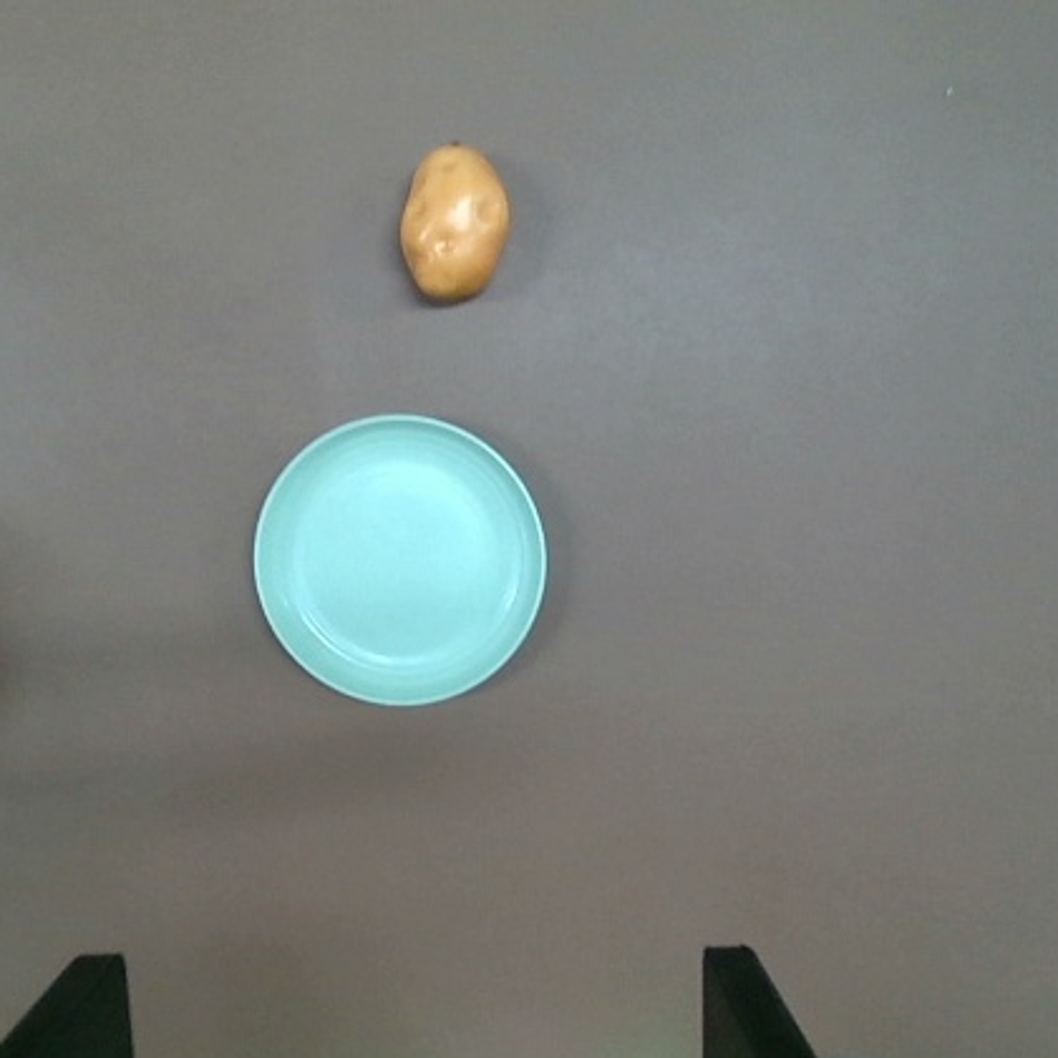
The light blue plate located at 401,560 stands 2.2 centimeters high.
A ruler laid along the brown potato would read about 9.3 centimeters.
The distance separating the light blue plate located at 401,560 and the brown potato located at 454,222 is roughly 22.2 centimeters.
